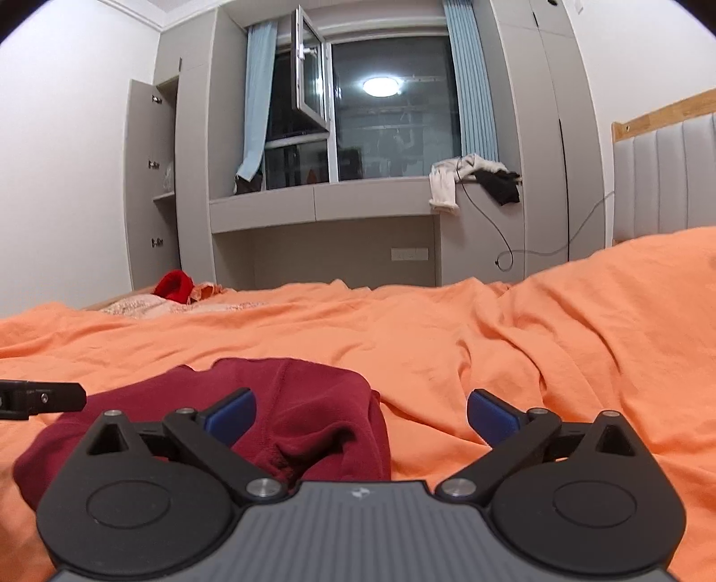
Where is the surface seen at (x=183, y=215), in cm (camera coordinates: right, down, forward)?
(-116.1, -65.1, 187.1)

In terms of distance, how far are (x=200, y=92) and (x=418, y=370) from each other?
7.574 feet

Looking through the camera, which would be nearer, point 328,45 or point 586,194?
point 586,194

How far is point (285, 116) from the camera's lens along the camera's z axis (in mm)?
2237

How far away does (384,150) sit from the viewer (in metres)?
2.351

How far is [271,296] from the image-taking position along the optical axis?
121.6 centimetres

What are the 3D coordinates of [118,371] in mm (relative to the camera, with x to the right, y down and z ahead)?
(-376, 87, 407)

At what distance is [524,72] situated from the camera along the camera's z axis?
1337mm

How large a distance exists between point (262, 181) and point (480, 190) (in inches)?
58.91

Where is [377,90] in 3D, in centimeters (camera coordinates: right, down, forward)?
(12.9, -179.7, 221.8)

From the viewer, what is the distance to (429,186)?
63.84 inches

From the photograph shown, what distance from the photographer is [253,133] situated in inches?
78.86

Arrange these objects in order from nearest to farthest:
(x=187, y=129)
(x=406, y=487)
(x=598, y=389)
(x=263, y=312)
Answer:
(x=406, y=487)
(x=598, y=389)
(x=263, y=312)
(x=187, y=129)

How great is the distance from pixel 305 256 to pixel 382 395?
2.160 meters

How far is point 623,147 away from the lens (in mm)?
881

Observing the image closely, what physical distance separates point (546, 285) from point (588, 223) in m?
1.485

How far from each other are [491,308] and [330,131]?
227.3 centimetres

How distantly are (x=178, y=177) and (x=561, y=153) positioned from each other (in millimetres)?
2343

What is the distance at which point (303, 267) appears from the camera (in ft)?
7.830

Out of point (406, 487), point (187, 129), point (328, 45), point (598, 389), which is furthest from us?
point (328, 45)

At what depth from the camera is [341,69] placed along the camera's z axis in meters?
2.177

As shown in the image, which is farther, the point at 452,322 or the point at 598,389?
the point at 452,322
